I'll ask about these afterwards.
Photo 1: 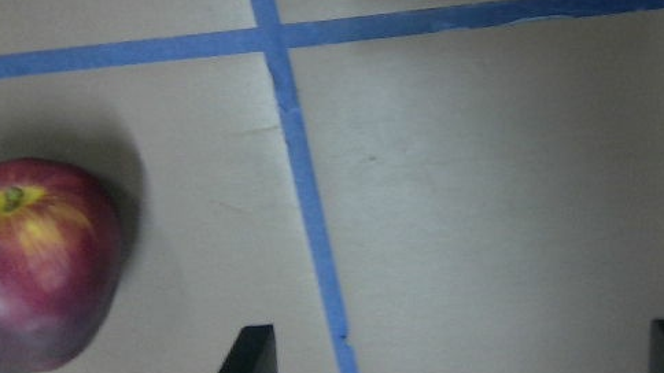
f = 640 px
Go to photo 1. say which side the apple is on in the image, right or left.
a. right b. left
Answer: b
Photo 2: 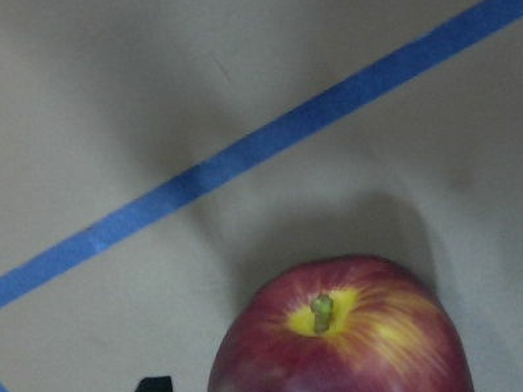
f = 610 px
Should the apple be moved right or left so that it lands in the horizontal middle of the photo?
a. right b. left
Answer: b
